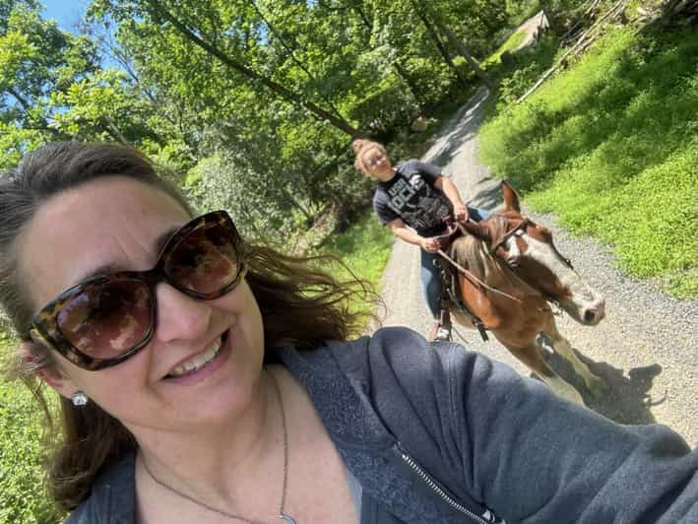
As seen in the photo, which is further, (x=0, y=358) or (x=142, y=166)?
(x=0, y=358)

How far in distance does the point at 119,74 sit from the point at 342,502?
452 inches

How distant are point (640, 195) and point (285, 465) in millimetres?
6331

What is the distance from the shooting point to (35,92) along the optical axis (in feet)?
55.8

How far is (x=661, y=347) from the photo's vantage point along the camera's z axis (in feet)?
13.5

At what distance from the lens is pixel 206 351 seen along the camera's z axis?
136 centimetres

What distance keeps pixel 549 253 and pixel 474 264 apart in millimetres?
624

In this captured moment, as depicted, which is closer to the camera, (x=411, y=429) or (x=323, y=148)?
(x=411, y=429)

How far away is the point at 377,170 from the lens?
485cm

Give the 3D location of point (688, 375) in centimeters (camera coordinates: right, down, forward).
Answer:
(280, 94, 372)

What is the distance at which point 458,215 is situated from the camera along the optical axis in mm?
4422

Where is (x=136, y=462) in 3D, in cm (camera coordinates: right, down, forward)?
(-84, 79, 178)

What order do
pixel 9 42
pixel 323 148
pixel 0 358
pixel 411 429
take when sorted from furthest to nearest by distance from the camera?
pixel 323 148, pixel 9 42, pixel 0 358, pixel 411 429

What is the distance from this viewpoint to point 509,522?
120 cm

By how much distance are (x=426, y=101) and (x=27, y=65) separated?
1967 centimetres

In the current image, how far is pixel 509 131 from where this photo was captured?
1173 cm

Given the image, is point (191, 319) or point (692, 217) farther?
point (692, 217)

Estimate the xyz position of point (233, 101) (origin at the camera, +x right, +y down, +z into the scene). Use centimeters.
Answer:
(-373, -519, 1466)

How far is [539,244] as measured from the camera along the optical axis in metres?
3.48

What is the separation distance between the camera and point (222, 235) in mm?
1572

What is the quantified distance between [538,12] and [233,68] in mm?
23859

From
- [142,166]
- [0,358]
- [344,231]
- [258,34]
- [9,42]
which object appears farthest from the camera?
[344,231]

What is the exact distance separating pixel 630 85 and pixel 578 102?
1.37 metres
